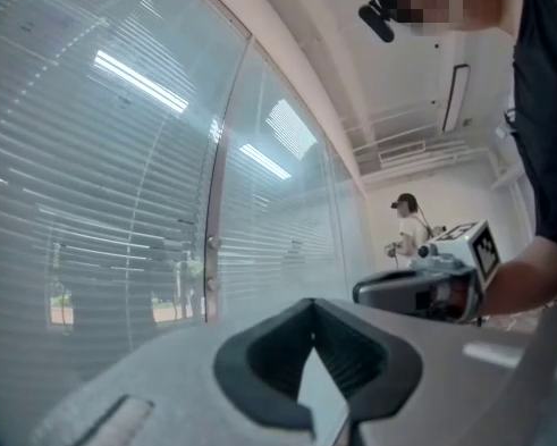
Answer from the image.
Input: The spot at pixel (347, 78) and the spot at pixel (431, 195): which of them is farther from the lens?
Output: spot at pixel (431, 195)
Input: Tell me how far into the scene the spot at pixel (167, 244) sits, measured from the camera. [inches] Number only.
Output: 12.9
Input: What is the depth value of the spot at pixel (373, 291)? [inches] Number only.
Output: 5.5
Input: between the spot at pixel (253, 300) and the spot at pixel (406, 187) which is further from camera
Output: spot at pixel (406, 187)
